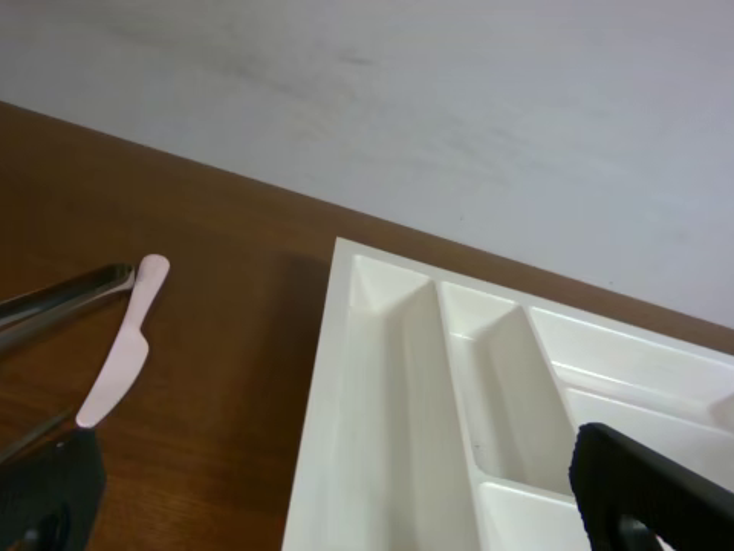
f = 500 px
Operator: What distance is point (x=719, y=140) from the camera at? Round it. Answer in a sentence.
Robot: The range from the camera to point (x=719, y=140) is 58 centimetres.
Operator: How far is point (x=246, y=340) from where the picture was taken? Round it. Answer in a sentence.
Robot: Point (x=246, y=340) is at a depth of 36 centimetres.
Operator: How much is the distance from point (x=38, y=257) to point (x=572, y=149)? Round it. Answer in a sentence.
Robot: The actual distance between point (x=38, y=257) and point (x=572, y=149) is close to 56 centimetres.
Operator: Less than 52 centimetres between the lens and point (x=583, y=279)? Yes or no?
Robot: no
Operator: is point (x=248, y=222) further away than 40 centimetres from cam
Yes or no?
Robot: yes
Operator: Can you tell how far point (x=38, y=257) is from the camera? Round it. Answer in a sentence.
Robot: Point (x=38, y=257) sits 36 centimetres from the camera.
